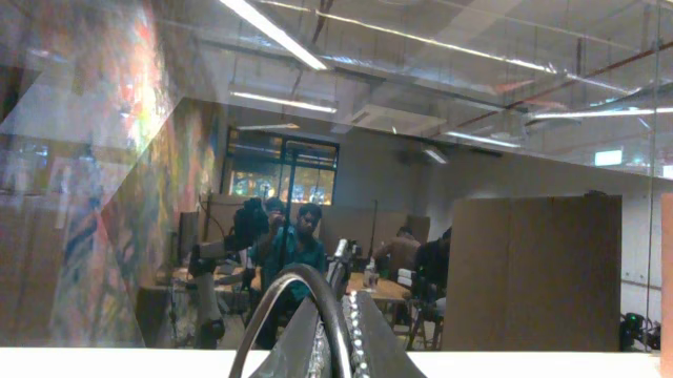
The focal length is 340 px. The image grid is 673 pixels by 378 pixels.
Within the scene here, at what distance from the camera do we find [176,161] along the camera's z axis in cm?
71.6

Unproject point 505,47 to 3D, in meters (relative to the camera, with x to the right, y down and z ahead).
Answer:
(1.132, -0.967, 2.310)

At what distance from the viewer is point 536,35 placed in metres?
2.227

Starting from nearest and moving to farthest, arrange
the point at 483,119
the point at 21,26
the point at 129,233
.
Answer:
the point at 129,233 < the point at 21,26 < the point at 483,119

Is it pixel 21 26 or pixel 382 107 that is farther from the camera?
pixel 382 107

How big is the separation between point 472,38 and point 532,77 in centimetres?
59.8

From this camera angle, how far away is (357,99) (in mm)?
2601

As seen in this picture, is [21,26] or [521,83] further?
[521,83]

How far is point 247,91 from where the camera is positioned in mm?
2377

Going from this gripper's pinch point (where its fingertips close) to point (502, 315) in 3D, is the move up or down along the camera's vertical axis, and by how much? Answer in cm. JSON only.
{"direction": "down", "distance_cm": 28.4}

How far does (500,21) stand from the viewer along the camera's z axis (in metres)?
2.165

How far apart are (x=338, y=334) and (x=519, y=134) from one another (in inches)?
127.13

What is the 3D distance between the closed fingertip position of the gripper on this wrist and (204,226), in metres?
0.682

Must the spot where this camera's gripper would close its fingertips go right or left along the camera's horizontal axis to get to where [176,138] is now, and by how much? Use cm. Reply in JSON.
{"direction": "left", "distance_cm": 34.3}

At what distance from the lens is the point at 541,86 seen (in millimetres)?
2545

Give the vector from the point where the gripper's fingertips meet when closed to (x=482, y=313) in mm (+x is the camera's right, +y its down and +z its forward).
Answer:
(358, 276, 752)

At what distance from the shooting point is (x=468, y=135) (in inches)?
109.11

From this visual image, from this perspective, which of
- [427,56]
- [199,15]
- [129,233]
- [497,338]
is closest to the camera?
[129,233]

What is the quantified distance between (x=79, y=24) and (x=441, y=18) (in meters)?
1.908

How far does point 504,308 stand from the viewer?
858mm

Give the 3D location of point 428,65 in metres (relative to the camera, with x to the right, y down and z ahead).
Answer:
(0.636, -0.883, 2.424)

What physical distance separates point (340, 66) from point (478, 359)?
2177mm

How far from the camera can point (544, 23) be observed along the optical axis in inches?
85.31

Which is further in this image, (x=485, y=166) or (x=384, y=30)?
(x=384, y=30)

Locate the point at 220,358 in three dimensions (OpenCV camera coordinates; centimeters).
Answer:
(-20.0, 28.5, 57.0)

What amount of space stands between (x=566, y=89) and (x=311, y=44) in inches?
76.61

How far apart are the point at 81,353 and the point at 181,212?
287 millimetres
